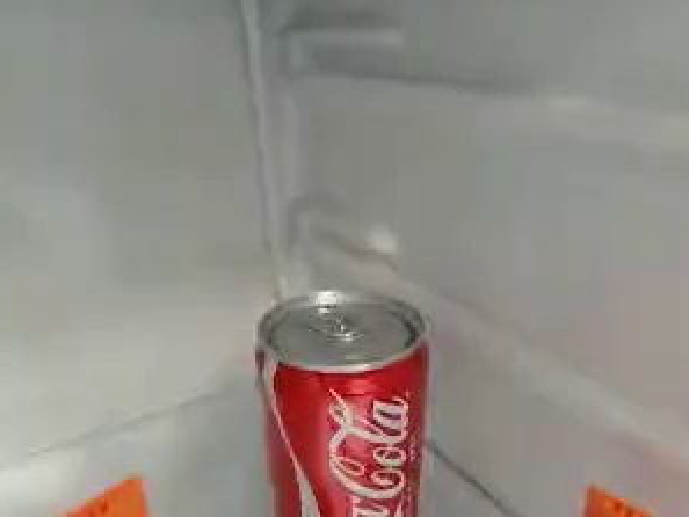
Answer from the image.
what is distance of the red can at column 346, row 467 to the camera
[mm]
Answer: roughly 165 mm
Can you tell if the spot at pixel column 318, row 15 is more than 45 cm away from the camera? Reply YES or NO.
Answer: NO
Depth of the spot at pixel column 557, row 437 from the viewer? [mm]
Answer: roughly 195 mm
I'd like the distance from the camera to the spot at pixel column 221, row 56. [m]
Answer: roughly 0.314 m
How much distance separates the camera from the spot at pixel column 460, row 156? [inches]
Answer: roughly 8.6 in
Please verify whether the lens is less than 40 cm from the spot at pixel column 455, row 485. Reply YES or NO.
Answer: YES
